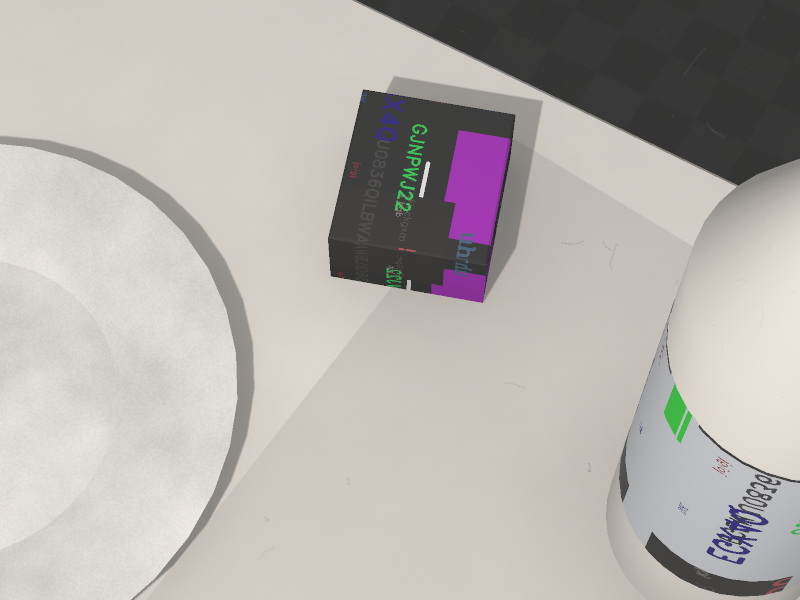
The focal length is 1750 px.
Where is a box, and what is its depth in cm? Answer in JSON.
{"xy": [421, 195], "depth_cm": 62.6}
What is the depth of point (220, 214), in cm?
65.9
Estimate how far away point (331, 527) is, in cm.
60.7
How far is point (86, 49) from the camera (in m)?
0.690
